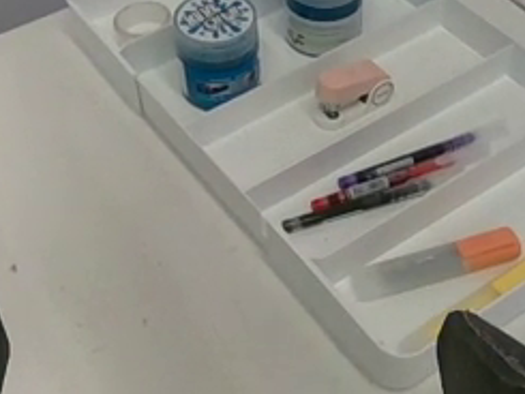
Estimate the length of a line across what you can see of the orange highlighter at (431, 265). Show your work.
Physical span ≈ 11.3 cm
Edge pixels: (357, 287), (520, 240)
Span in pixels = √((520 - 357)² + (287 - 240)²) = 170 px
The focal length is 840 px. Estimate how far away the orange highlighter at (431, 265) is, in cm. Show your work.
Distance = focal length · physical span / span in pixels = 840 · 11.3 / 170 = 55.8 cm
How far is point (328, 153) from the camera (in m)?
0.608
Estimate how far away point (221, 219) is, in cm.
60.7
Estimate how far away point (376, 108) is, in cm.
66.0
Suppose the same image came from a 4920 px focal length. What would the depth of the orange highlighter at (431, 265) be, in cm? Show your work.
Distance = focal length · physical span / span in pixels = 4920 · 11.3 / 170 = 327.0 cm
